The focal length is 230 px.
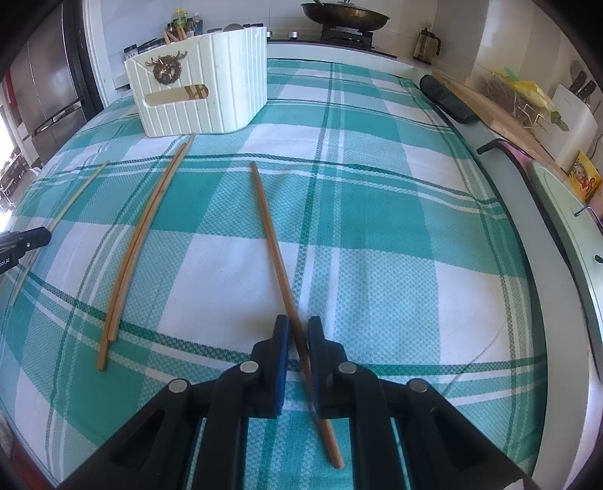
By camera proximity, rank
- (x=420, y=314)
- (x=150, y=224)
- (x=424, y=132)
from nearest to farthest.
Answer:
(x=420, y=314), (x=150, y=224), (x=424, y=132)

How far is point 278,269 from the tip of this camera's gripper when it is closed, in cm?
3.6

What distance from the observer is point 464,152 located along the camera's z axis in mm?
229

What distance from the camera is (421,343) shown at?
0.120 metres

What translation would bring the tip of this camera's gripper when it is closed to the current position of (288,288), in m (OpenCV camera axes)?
(-0.007, -0.020, 0.007)

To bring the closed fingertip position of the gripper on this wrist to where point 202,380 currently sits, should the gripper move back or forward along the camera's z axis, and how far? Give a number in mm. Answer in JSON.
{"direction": "back", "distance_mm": 24}

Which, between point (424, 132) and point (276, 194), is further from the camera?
point (424, 132)

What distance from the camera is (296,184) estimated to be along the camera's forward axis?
0.598 ft

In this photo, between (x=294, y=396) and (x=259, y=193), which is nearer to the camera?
(x=294, y=396)

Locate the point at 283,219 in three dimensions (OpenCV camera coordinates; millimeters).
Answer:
(-10, -29, 163)

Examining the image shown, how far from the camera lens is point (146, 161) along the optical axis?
0.663 ft

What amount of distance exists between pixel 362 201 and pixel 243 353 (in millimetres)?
141

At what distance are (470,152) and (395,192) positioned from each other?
0.598ft

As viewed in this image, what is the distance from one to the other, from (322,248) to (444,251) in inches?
3.81

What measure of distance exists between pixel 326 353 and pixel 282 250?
0.080 m

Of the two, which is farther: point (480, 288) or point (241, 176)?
point (241, 176)

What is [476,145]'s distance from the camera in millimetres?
216

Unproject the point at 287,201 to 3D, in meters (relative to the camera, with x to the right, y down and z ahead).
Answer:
(-0.008, -0.045, 0.172)

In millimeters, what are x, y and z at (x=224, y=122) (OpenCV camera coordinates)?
(-80, -152, 213)

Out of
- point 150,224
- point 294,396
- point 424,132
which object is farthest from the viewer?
point 424,132

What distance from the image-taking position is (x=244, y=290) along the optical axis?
5.30 inches

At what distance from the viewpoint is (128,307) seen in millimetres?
122

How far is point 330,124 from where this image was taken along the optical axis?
0.243 meters

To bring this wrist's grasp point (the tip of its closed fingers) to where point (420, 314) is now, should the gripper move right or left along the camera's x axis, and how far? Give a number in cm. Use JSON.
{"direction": "right", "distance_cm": 7.6}

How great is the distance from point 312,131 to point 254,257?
0.564ft

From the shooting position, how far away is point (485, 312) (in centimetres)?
12.8

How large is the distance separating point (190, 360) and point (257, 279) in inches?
2.48
